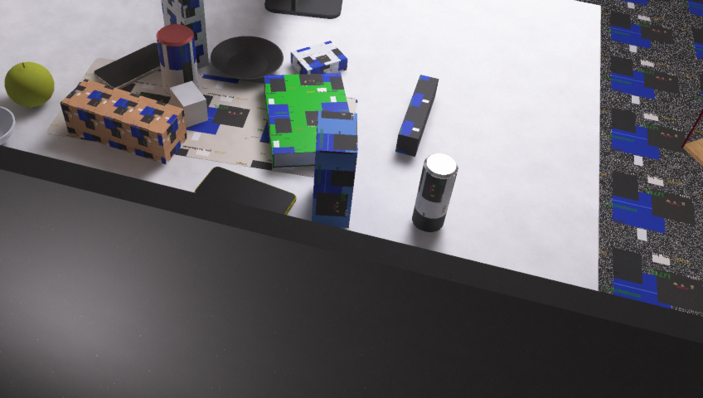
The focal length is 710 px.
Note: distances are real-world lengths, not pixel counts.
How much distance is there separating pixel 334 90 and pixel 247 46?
0.24 m

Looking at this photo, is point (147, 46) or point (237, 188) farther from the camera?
point (147, 46)

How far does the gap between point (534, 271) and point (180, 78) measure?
0.71m

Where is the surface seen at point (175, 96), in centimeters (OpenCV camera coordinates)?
(-31.5, -18.3, 126.3)

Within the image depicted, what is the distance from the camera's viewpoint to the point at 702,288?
2.11 m

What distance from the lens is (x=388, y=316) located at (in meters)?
0.47

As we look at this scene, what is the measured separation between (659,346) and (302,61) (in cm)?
107.0

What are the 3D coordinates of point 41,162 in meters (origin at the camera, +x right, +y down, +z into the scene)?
(-0.206, -0.024, 0.468)

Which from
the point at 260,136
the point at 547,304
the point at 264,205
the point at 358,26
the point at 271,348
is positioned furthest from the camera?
the point at 358,26

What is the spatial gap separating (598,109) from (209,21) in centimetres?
83.0

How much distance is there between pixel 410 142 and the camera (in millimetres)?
1251

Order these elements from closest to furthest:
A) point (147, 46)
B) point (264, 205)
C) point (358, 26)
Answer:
point (264, 205) < point (147, 46) < point (358, 26)

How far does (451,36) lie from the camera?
1.55 meters

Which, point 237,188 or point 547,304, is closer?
point 547,304

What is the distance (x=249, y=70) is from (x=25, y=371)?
2.741 ft

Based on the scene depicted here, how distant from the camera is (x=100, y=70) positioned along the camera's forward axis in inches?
53.33

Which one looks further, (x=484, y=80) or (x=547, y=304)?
(x=484, y=80)

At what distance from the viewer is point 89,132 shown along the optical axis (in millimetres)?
1220

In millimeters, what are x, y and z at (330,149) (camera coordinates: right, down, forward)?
(-31, -72, 1024)

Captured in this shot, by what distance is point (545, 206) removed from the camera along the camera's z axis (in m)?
1.22

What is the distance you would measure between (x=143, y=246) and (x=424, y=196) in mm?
666

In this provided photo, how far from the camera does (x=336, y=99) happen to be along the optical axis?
51.65 inches

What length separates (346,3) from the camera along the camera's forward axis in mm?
1601
